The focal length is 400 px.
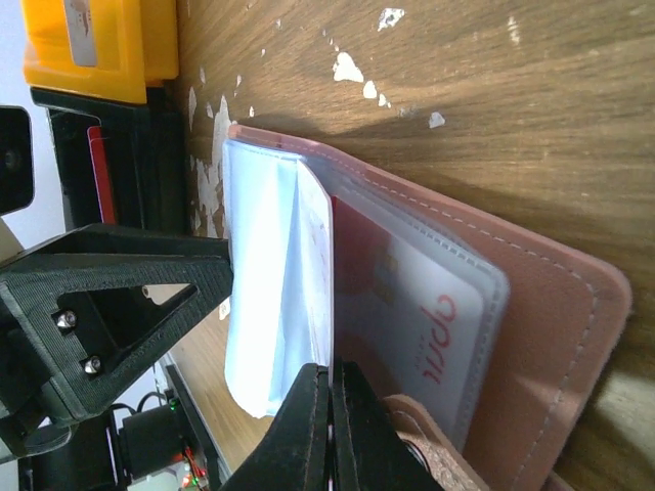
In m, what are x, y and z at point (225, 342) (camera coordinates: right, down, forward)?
(-0.067, 0.061, 0.257)

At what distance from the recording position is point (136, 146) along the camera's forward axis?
0.745 ft

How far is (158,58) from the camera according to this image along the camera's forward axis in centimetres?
22.6

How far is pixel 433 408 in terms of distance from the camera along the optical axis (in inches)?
3.58

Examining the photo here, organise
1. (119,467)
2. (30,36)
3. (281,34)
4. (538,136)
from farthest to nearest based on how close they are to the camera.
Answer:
(119,467), (30,36), (281,34), (538,136)

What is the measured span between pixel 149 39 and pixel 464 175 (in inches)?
8.32

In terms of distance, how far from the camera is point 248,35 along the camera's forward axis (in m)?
0.15

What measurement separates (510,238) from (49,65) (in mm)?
260

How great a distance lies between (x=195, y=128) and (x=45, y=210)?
0.49 m

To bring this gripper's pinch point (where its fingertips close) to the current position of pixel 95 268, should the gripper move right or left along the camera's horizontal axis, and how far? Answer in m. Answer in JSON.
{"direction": "left", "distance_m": 0.087}

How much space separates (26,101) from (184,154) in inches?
17.99

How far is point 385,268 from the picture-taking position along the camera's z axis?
9.9cm

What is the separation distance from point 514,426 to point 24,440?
16.6 cm

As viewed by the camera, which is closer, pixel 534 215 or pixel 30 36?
pixel 534 215

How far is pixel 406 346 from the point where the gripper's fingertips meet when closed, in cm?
2.0

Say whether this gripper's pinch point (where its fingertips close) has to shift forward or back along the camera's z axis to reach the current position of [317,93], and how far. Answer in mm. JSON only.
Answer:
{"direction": "forward", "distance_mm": 21}

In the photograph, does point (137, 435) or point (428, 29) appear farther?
point (137, 435)

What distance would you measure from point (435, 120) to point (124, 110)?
7.67 inches

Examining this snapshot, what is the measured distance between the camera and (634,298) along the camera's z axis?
56 millimetres

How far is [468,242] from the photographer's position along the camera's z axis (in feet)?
0.25

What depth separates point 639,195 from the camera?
0.175 ft

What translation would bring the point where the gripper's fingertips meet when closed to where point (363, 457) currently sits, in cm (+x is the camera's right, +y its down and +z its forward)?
(0.4, -0.4, -4.0)

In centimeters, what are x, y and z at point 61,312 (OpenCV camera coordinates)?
(-9.8, 2.4, 14.6)

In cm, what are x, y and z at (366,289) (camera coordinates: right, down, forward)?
(1.0, 1.1, 10.7)

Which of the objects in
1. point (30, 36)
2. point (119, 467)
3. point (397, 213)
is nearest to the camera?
point (397, 213)

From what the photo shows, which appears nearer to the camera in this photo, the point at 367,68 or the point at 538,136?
the point at 538,136

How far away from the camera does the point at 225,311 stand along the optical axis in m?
0.24
